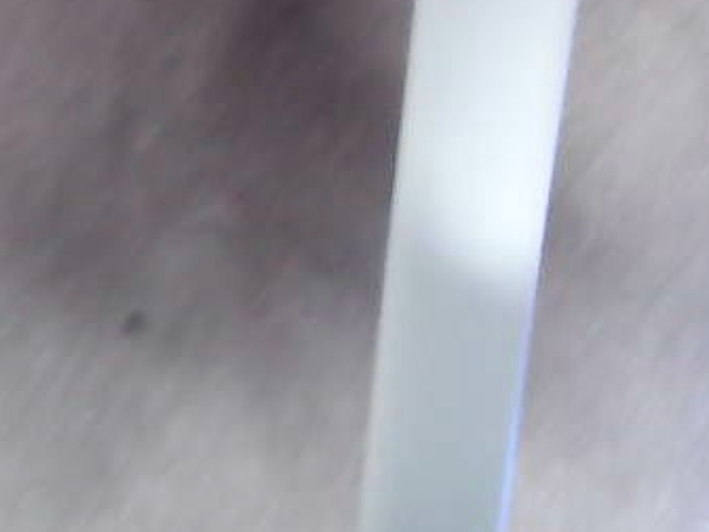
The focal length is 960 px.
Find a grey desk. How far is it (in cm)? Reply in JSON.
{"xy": [24, 324], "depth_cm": 25.5}
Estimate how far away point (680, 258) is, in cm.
22.3
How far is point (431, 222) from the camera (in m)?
0.108
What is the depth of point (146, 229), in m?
0.245
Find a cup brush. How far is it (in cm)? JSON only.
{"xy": [465, 305], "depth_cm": 10.9}
